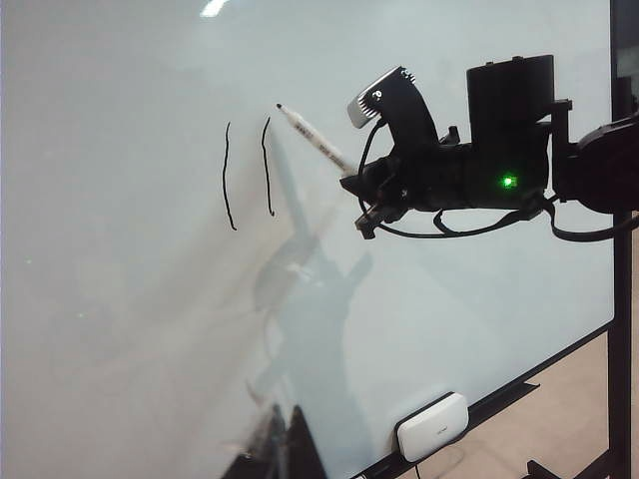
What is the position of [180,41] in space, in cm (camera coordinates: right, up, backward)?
(-15.1, 20.3, -46.4)

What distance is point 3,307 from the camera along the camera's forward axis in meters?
0.430

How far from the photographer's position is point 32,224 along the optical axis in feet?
1.412

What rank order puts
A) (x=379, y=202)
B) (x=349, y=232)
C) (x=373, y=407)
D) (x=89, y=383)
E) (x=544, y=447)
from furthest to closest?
(x=544, y=447), (x=373, y=407), (x=349, y=232), (x=89, y=383), (x=379, y=202)

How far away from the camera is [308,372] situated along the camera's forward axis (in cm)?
60.2

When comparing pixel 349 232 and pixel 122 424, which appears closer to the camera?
pixel 122 424

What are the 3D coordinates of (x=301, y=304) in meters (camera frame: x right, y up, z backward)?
(-0.035, -0.082, -0.581)

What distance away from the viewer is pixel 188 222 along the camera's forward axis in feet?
1.635

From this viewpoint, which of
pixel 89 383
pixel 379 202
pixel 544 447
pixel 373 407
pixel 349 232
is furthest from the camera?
pixel 544 447

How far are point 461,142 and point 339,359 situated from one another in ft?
1.162

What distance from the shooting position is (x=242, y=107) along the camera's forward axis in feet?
1.658

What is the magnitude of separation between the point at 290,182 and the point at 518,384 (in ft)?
1.858

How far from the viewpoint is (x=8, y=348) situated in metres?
0.437

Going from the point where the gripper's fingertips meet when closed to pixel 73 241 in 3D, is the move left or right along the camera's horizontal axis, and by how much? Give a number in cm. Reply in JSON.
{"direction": "left", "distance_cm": 24.2}

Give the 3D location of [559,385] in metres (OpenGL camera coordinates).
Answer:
(0.897, -0.562, -1.767)

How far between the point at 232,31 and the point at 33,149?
0.229m

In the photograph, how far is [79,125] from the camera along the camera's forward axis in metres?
0.435

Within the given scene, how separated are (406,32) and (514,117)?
1.020 ft

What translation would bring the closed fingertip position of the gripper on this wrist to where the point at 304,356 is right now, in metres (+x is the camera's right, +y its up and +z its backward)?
(-0.022, -0.115, -0.500)

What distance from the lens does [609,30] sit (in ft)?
2.547

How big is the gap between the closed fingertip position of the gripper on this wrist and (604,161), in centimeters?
31.1

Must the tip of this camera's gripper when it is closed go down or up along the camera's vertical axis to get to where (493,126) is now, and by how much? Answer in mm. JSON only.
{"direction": "up", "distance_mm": 125}

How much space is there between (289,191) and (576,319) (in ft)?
2.126

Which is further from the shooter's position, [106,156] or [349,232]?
[349,232]

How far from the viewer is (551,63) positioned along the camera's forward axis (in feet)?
1.098

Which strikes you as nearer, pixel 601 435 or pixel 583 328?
pixel 583 328

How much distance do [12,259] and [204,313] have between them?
0.632 feet
